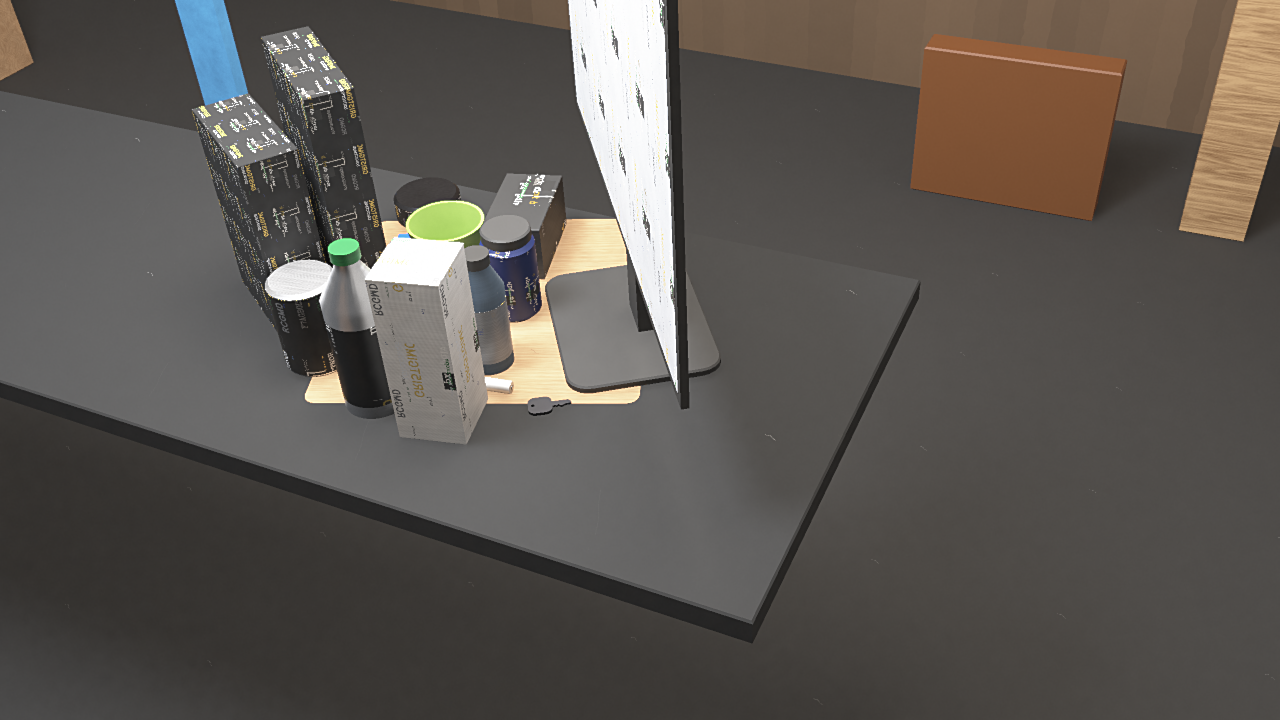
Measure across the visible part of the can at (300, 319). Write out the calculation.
Actual size ≈ 12.4 cm
Endpoints: (297, 261), (303, 375)
Size in pixels = sqrt((303 - 297)^2 + (375 - 261)^2) = 114 px
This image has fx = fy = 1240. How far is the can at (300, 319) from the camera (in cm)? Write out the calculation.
Depth = focal length * actual size / size in pixels = 1240 * 12.4 / 114 = 134.9 cm
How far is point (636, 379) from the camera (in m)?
1.314
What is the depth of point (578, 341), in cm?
137.1
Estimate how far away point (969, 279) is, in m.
2.784
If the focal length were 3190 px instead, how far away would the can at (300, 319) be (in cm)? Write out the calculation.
Depth = focal length * actual size / size in pixels = 3190 * 12.4 / 114 = 347.0 cm
